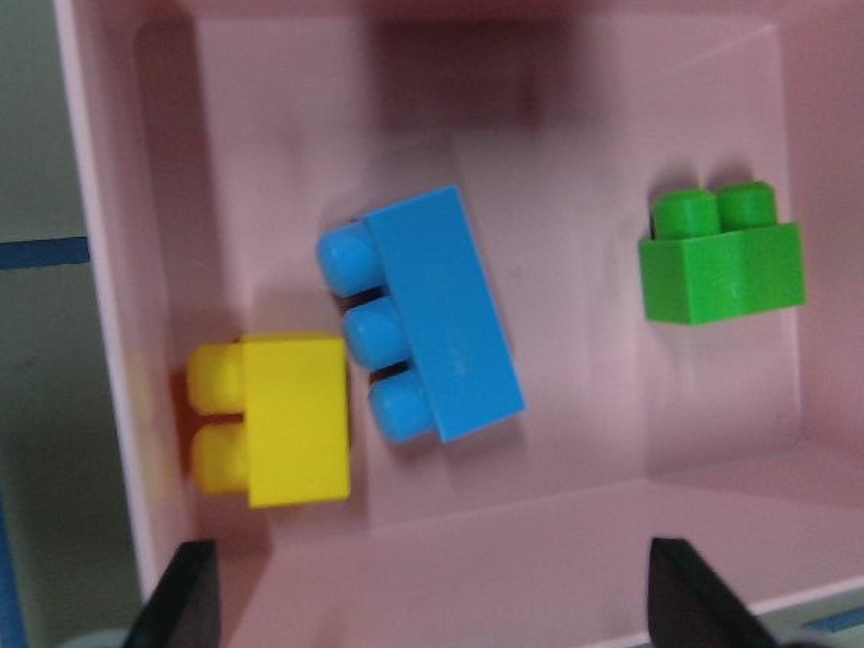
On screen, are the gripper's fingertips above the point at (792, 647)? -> Yes.
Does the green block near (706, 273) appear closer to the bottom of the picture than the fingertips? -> No.
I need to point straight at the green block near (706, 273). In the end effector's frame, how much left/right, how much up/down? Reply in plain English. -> It's 5.0 in right and 2.0 in up.
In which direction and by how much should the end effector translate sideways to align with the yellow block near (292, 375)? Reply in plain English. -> Just about 1.8 in left.
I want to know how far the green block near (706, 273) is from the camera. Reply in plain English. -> About 11.8 in.
